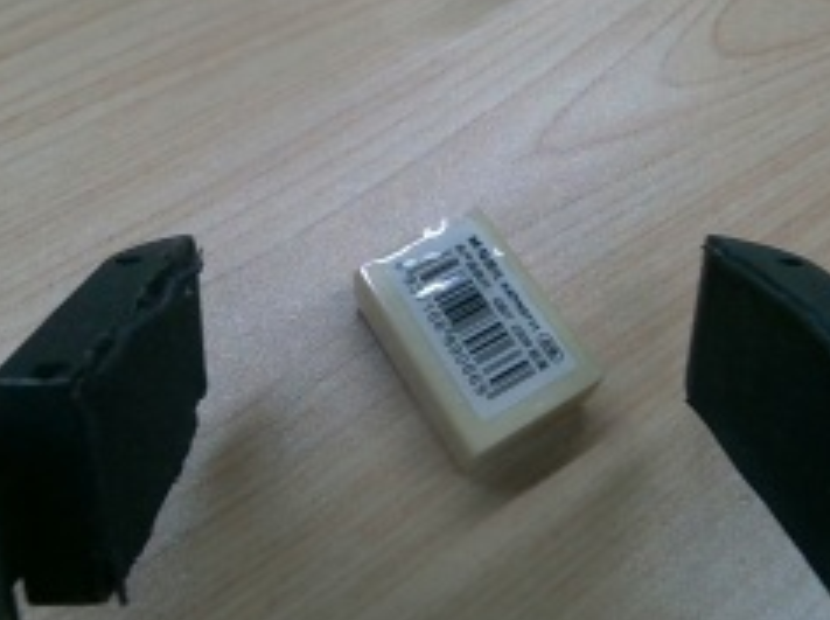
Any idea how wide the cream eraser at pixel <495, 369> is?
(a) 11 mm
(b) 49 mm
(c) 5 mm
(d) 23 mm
d
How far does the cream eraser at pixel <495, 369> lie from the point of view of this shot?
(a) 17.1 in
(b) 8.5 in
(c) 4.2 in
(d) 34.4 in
c
